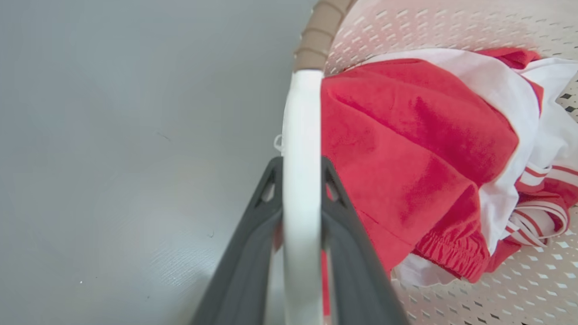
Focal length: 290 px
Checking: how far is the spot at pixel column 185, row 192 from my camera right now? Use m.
0.219 m from the camera.
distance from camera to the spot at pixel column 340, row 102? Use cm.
The camera is 14.0 cm from the spot at pixel column 340, row 102.
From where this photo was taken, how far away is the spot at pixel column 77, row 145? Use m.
The depth is 0.200 m.
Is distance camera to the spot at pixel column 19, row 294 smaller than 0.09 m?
No
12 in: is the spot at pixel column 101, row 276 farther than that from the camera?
No
